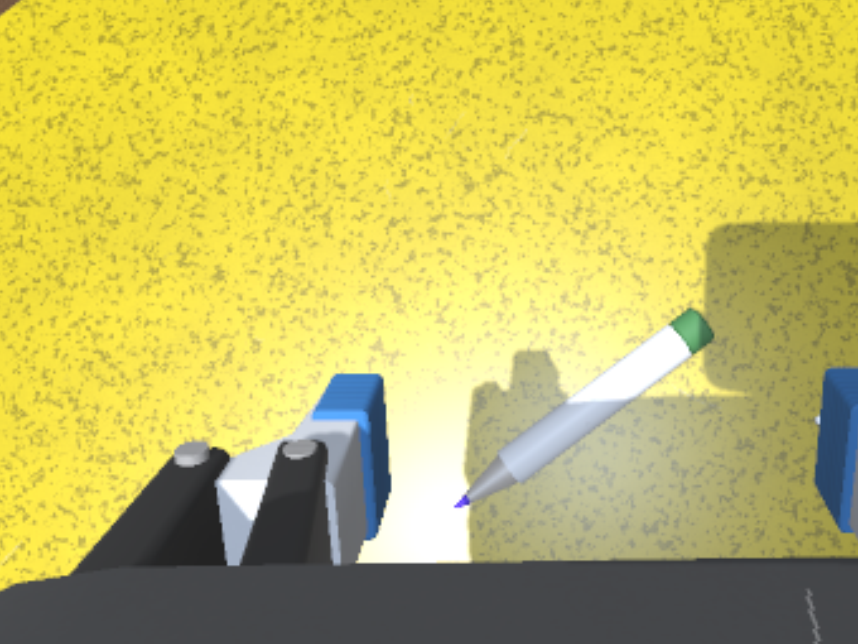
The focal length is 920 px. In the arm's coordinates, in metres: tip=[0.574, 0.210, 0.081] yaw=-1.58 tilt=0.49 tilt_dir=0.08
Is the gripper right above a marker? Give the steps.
Marker: pixel (591, 405)
Where the gripper would land: (599, 438)
Error right in the picture: about -0.002 m
Error up in the picture: about 0.009 m
Picture right, in the arm's axes = (cos(yaw), sin(yaw)) = (cos(-1.58), sin(-1.58)) = (-0.009, -1.000)
Picture up, in the arm's axes = (-sin(yaw), cos(yaw)) = (1.000, -0.009)
Move = error right * picture right + error up * picture up = -0.002 * (-0.009, -1.000) + 0.009 * (1.000, -0.009) = (0.009, 0.002) m
Target = tip + move = (0.574, 0.210) + (0.009, 0.002) = (0.583, 0.212) m
Length of the move = sqrt(0.009^2 + 0.002^2) = 0.009 m
Lined up (within 0.02 m)? 0.009 < 0.02, so yes
